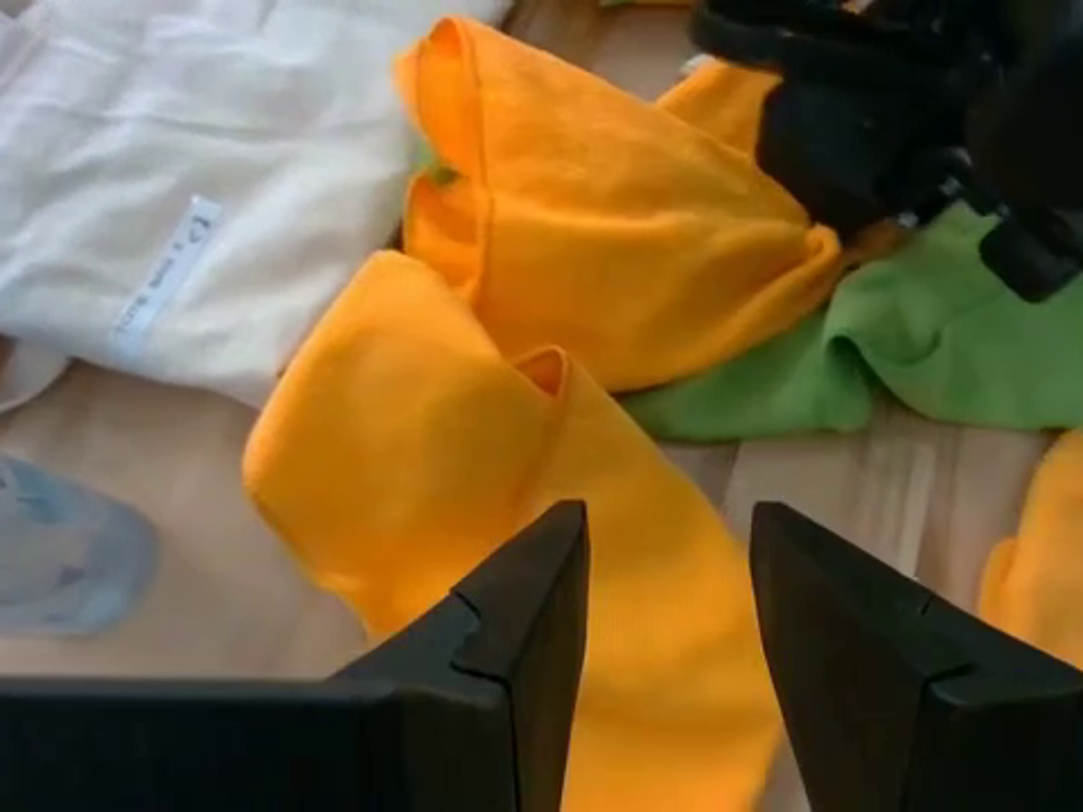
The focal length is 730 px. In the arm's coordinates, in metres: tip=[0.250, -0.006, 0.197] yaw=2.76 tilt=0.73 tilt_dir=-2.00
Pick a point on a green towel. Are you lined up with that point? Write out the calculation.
Green towel: at (980, 357)
Where the gripper would land if it went straight down: (623, 637)
Error right in the picture ≈ 0.171 m
Error up in the picture ≈ 0.128 m
Picture right, in the arm's axes = (cos(yaw), sin(yaw)) = (cos(2.76), sin(2.76)) = (-0.928, 0.372)
Picture up, in the arm's axes = (-sin(yaw), cos(yaw)) = (-0.372, -0.928)
Move = error right · picture right + error up · picture up = 0.171 · (-0.928, 0.372) + 0.128 · (-0.372, -0.928) = (-0.206, -0.055) m
New position = tip + move = (0.250, -0.006) + (-0.206, -0.055) = (0.044, -0.061) m
Distance to move = √((-0.206)² + (-0.055)²) = 0.213 m
Lined up (within 0.02 m)? 0.213 ≥ 0.02, so no
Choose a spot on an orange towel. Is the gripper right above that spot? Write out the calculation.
Orange towel: at (423, 440)
Where the gripper would land if it went straight down: (623, 637)
Error right in the picture ≈ -0.076 m
Error up in the picture ≈ 0.069 m
Picture right, in the arm's axes = (cos(yaw), sin(yaw)) = (cos(2.76), sin(2.76)) = (-0.928, 0.372)
Picture up, in the arm's axes = (-sin(yaw), cos(yaw)) = (-0.372, -0.928)
Move = error right · picture right + error up · picture up = -0.076 · (-0.928, 0.372) + 0.069 · (-0.372, -0.928) = (0.045, -0.092) m
New position = tip + move = (0.250, -0.006) + (0.045, -0.092) = (0.295, -0.098) m
Distance to move = √(0.045² + (-0.092)²) = 0.102 m
Lined up (within 0.02 m)? 0.102 ≥ 0.02, so no
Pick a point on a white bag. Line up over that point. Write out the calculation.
White bag: at (147, 149)
Where the gripper would land if it went straight down: (623, 637)
Error right in the picture ≈ -0.208 m
Error up in the picture ≈ 0.201 m
Picture right, in the arm's axes = (cos(yaw), sin(yaw)) = (cos(2.76), sin(2.76)) = (-0.928, 0.372)
Picture up, in the arm's axes = (-sin(yaw), cos(yaw)) = (-0.372, -0.928)
Move = error right · picture right + error up · picture up = -0.208 · (-0.928, 0.372) + 0.201 · (-0.372, -0.928) = (0.118, -0.264) m
New position = tip + move = (0.250, -0.006) + (0.118, -0.264) = (0.368, -0.270) m
Distance to move = √(0.118² + (-0.264)²) = 0.289 m
Lined up before the move (within 0.02 m)? 0.289 ≥ 0.02, so no
